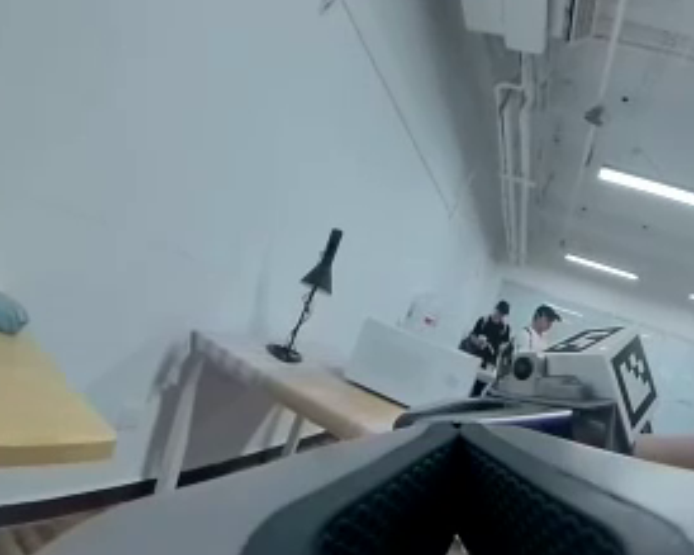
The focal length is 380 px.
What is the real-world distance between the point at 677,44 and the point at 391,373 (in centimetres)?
280.4

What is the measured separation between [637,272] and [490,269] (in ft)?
8.765

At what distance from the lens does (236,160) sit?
1349 mm

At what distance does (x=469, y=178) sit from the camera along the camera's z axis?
11.959ft

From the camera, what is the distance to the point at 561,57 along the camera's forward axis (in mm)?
2667

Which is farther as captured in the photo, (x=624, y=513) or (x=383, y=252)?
(x=383, y=252)

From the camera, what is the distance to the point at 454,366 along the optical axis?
1370 millimetres

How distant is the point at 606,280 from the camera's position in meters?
5.696

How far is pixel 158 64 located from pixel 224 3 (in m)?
0.288

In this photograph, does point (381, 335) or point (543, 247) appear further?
point (543, 247)

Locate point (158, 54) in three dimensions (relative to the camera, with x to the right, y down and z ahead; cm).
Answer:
(-55.5, -59.3, 96.4)

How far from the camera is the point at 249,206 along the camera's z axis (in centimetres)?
148.5

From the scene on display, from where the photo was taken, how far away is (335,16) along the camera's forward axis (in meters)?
1.409

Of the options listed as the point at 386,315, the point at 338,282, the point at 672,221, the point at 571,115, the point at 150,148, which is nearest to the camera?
the point at 150,148

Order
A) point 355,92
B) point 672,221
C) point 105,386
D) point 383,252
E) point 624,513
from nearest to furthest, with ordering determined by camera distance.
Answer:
point 624,513, point 105,386, point 355,92, point 383,252, point 672,221

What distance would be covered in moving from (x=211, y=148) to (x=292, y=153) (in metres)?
0.396

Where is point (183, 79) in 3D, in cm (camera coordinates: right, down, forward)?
(-51.0, -56.5, 106.2)

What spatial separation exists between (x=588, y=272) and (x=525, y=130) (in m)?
4.451

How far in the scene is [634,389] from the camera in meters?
0.214

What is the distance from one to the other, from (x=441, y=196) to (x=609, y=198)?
3175mm

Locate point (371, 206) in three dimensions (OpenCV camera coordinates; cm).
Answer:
(13.3, -41.7, 225.1)

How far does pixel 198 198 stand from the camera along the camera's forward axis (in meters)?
1.286

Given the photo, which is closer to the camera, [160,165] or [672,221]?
[160,165]
